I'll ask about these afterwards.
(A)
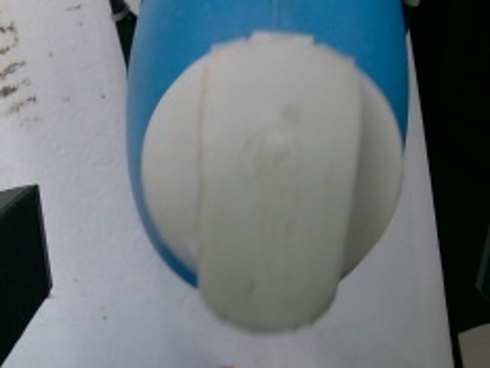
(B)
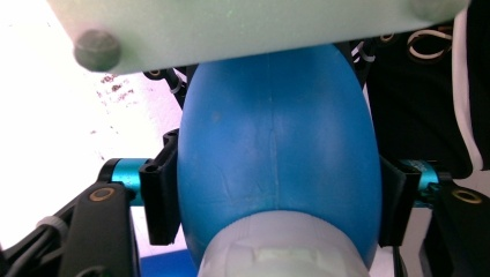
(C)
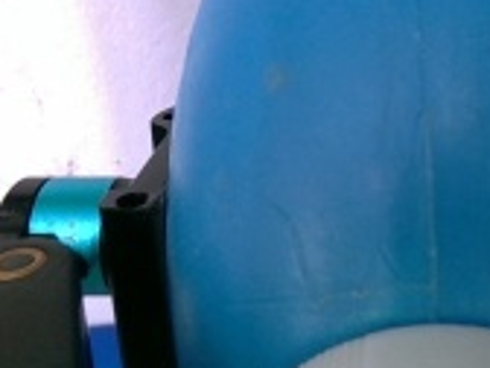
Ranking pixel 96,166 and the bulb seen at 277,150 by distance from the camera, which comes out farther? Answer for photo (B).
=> It would be pixel 96,166.
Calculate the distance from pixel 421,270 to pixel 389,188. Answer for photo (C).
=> Around 0.9 cm, point to point.
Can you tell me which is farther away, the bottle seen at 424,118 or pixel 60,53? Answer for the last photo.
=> Pixel 60,53 is further.
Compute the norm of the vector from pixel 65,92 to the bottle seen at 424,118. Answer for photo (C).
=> About 24.7 cm, straight-line.
